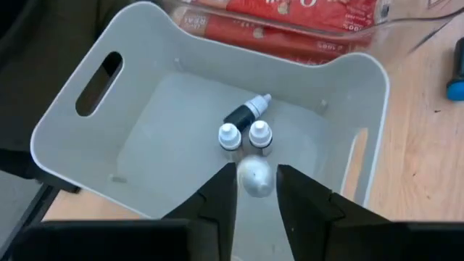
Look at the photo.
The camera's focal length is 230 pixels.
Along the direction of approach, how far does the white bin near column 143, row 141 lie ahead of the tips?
0.107 m.
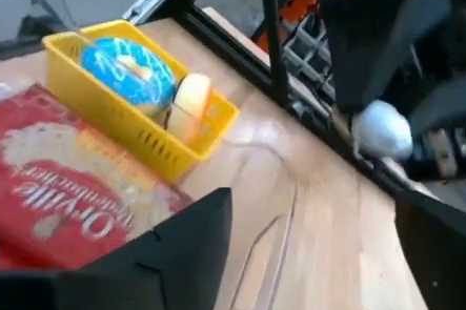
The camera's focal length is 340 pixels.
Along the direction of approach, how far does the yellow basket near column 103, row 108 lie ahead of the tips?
0.164 m.
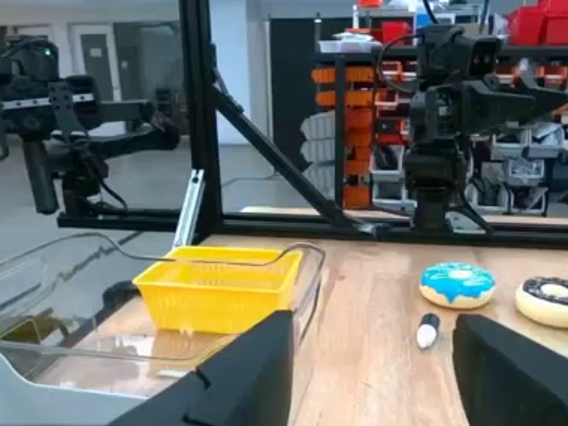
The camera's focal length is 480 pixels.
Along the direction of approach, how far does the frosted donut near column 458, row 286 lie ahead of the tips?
0.389 m.
